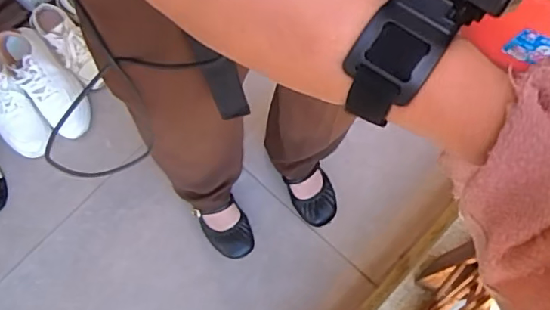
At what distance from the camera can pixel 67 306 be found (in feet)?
3.38

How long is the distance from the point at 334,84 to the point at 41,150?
3.313 ft

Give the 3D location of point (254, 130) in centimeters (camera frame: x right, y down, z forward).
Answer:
(-4.8, -4.9, 110.4)

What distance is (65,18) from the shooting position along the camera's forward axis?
114.9cm

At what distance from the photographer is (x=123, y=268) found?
1.08 metres

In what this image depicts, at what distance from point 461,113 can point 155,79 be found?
0.34 m

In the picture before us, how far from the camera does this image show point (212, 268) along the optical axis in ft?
3.58

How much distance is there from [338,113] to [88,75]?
0.63m

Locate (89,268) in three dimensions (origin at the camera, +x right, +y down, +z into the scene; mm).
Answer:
(-406, 246, 1067)

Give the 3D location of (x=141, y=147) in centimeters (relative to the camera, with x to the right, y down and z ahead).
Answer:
(-31.1, -1.5, 116.4)

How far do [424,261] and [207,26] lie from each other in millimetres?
756

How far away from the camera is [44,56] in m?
1.10

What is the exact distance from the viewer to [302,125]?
88.9cm

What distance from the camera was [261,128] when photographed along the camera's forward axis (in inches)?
43.56

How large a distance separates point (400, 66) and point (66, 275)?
1007 millimetres

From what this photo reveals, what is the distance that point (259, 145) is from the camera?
112.2cm

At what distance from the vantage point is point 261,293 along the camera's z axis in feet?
3.47
